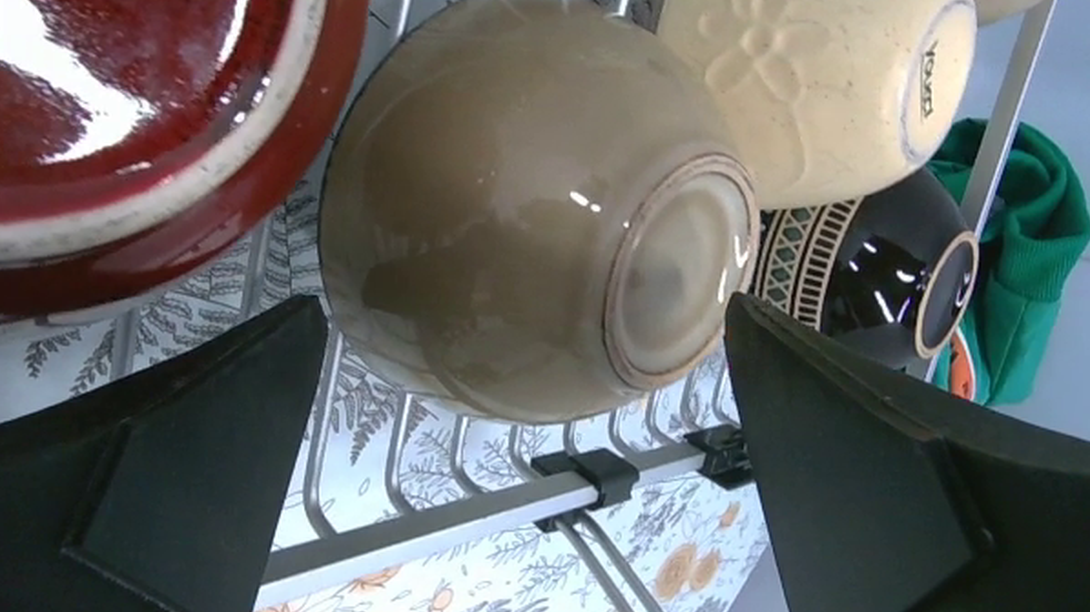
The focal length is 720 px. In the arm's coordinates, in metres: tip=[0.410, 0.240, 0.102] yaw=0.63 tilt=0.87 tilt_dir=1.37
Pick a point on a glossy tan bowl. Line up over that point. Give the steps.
Glossy tan bowl: pixel (538, 201)
Going straight down, the gripper lands at: (522, 309)
Gap right in the picture ~ -0.002 m
Gap up in the picture ~ 0.026 m
Picture right, in the arm's axes = (cos(yaw), sin(yaw)) = (cos(0.63), sin(0.63)) = (0.808, 0.589)
Picture up, in the arm's axes = (-sin(yaw), cos(yaw)) = (-0.589, 0.808)
Move = gap right * picture right + gap up * picture up = -0.002 * (0.808, 0.589) + 0.026 * (-0.589, 0.808) = (-0.017, 0.020) m
New position = tip + move = (0.410, 0.240) + (-0.017, 0.020) = (0.393, 0.260) m
Distance to move = sqrt((-0.017)**2 + 0.020**2) = 0.026 m
Lined up to begin with (within 0.02 m)? 0.026 >= 0.02, so no
